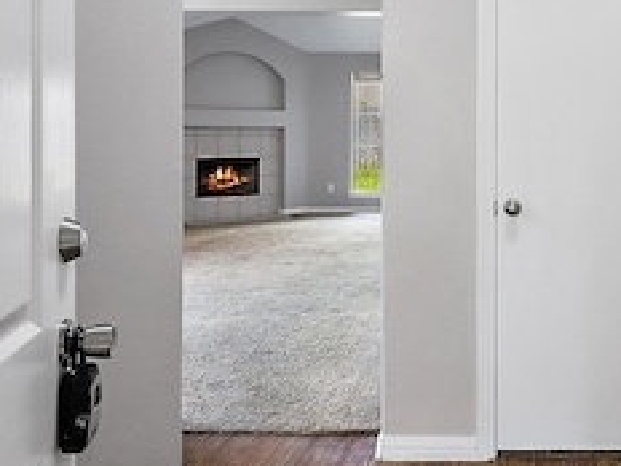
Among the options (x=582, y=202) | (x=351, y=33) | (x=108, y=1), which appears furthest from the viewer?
(x=351, y=33)

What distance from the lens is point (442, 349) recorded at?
297 cm

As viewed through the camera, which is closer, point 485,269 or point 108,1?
point 108,1

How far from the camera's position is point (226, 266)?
776 cm

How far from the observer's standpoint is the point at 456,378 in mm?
2971

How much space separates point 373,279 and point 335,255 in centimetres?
148

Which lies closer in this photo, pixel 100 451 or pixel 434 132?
pixel 100 451

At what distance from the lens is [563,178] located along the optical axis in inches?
112

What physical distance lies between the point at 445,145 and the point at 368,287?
3581mm

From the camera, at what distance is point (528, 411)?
2.94 metres

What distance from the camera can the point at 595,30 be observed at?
9.07 ft

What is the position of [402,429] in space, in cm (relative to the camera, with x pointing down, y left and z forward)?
(68, -34, 302)

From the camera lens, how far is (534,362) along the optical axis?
115 inches

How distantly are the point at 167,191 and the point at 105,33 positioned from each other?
33 centimetres

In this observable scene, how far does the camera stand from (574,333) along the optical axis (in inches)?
113

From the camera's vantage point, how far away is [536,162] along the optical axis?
2854mm

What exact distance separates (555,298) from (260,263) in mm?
5102

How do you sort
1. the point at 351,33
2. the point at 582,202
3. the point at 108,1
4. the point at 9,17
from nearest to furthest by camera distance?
the point at 9,17 < the point at 108,1 < the point at 582,202 < the point at 351,33

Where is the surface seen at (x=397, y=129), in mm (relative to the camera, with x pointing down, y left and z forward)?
(-359, -309, 2938)

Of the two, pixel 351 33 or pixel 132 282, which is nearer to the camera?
pixel 132 282

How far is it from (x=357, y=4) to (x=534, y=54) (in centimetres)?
525

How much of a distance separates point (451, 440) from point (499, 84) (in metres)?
1.25

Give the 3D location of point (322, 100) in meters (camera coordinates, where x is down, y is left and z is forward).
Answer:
(-1.99, -0.23, 12.81)
